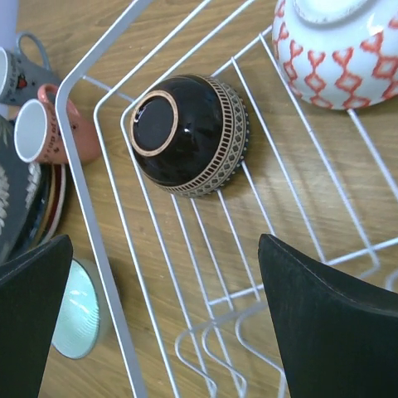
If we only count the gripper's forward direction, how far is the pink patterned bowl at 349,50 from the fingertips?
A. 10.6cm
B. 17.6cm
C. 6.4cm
A.
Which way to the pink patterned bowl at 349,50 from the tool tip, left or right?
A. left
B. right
B.
